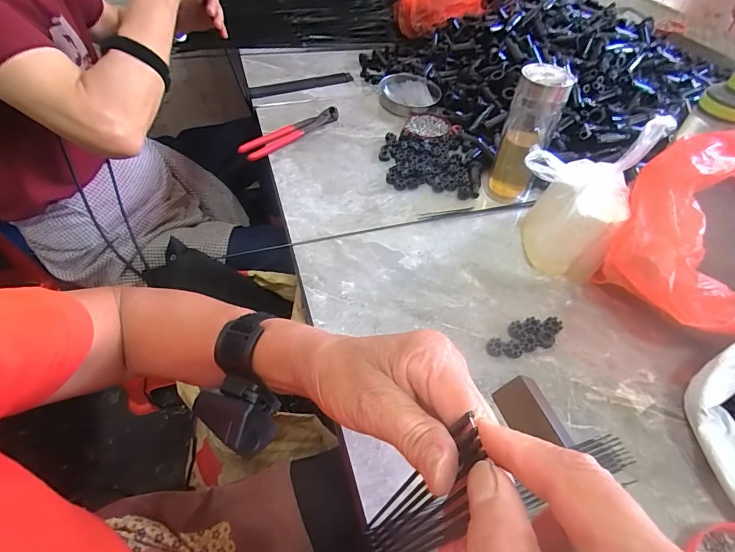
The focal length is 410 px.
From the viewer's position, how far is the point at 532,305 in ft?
1.657

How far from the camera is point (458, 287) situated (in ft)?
1.690

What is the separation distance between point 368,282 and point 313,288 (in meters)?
0.070

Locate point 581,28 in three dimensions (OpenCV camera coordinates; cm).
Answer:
(41.8, -48.4, 83.4)

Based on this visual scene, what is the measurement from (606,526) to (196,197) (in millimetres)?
987

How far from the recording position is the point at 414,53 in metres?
0.910

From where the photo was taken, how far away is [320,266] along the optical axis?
20.84 inches

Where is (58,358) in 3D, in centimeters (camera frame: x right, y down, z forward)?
(-20.3, 5.4, 26.1)

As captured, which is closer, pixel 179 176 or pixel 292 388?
pixel 292 388

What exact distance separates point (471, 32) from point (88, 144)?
2.464 ft

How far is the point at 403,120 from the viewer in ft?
2.572

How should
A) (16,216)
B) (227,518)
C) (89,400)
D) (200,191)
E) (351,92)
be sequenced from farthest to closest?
(89,400)
(200,191)
(351,92)
(16,216)
(227,518)

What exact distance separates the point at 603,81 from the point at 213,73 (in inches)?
43.77

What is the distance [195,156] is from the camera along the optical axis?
97.3 centimetres

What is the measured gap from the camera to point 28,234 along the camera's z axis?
710 millimetres

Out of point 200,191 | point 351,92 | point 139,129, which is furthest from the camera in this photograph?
point 200,191

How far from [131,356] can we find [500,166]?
52.8 cm

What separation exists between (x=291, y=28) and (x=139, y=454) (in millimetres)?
1195

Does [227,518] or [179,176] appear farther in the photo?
[179,176]

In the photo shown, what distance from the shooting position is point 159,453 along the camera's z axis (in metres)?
1.133

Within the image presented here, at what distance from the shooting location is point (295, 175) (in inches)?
26.10

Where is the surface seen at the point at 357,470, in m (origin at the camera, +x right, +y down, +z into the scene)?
(-0.010, 0.176, 0.366)

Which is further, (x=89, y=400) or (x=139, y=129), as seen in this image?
(x=89, y=400)
